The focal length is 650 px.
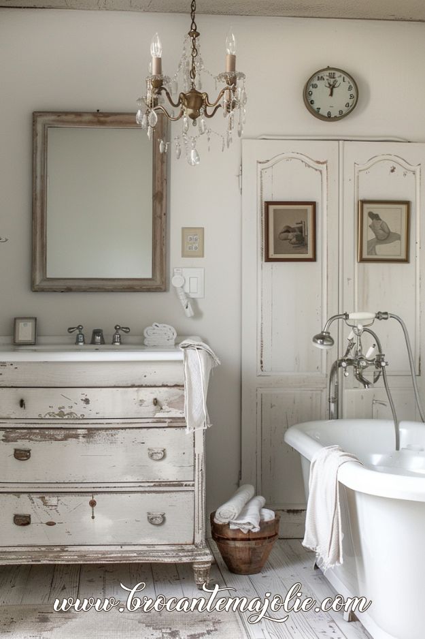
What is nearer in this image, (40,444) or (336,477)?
(336,477)

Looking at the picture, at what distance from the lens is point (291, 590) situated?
8.78 feet

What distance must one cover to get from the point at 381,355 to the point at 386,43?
172 cm

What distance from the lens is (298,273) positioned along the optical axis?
348 centimetres

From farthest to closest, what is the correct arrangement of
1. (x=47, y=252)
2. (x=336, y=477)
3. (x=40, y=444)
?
(x=47, y=252) → (x=40, y=444) → (x=336, y=477)

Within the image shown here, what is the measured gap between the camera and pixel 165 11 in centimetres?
338

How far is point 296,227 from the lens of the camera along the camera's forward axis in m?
3.46

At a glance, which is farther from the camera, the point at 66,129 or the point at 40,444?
the point at 66,129

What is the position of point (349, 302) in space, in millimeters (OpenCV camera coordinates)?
(739, -93, 3502)

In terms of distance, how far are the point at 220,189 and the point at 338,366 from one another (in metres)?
1.12

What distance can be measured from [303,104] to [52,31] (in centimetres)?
136

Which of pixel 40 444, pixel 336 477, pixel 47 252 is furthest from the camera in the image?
pixel 47 252

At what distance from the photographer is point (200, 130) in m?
2.07

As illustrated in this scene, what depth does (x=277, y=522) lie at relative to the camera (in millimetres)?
2955

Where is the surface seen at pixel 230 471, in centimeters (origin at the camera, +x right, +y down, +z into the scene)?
(9, 81, 347)

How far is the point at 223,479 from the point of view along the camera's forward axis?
3.47 meters

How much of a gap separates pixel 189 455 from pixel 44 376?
688 millimetres

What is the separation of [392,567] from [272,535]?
2.89 feet

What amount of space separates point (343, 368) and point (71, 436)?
4.41ft

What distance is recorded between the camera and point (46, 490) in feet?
8.83

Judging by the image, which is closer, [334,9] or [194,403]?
[194,403]

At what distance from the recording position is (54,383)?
270cm

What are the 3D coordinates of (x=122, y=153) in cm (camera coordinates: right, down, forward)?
(-47, -85, 335)
